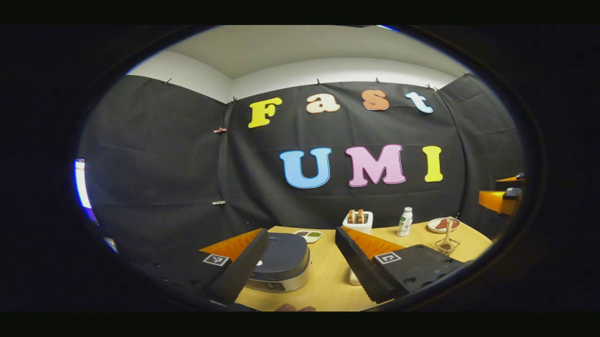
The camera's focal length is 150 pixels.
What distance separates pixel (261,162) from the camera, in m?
1.039 meters
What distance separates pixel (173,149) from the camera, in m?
0.746 meters
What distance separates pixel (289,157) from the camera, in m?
0.981 meters
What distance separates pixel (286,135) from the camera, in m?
1.000 meters
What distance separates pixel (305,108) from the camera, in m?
0.993 meters
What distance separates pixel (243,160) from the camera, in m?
1.065 meters
